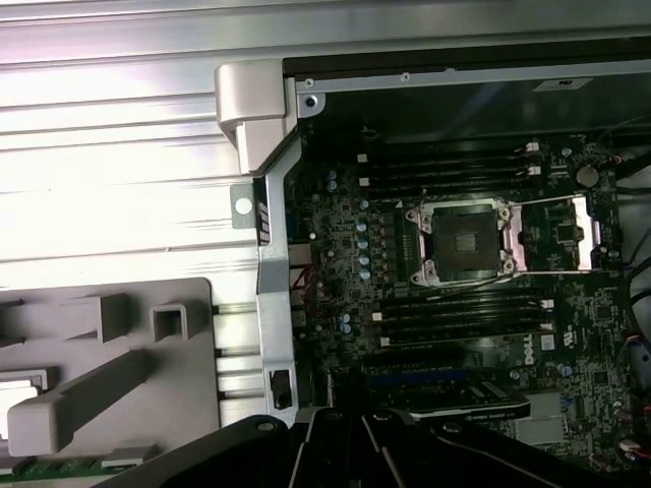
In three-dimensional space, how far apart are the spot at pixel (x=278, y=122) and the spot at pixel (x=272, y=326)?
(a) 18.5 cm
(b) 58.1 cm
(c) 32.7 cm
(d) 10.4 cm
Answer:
d
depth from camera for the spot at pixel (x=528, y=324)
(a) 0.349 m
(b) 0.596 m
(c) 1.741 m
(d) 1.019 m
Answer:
a
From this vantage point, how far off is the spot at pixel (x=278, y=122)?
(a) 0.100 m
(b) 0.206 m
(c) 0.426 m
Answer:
b
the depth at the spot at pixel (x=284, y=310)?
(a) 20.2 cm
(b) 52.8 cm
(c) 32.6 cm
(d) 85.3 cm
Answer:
a
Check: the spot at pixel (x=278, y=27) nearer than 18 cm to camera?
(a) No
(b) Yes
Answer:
a
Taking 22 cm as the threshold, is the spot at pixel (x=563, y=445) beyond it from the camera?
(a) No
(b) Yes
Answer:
b
